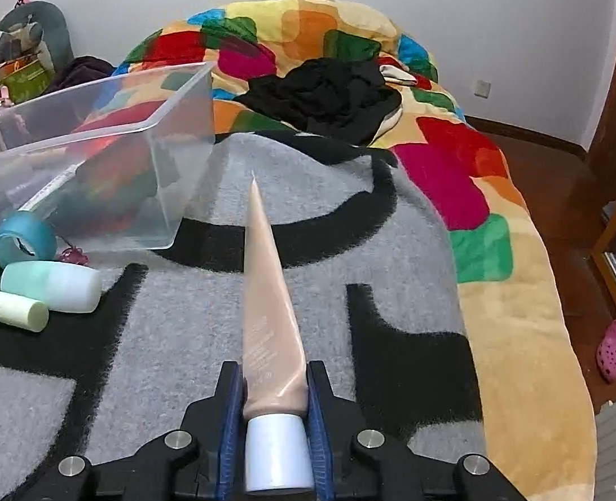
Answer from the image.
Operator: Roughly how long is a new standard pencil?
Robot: About 19 cm
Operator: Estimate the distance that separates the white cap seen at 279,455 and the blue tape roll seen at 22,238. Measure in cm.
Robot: 16.3
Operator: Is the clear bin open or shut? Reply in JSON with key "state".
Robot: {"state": "open"}
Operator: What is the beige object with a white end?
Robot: It is a squeeze tube with a white cap.
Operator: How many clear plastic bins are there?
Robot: There is one clear plastic bin.
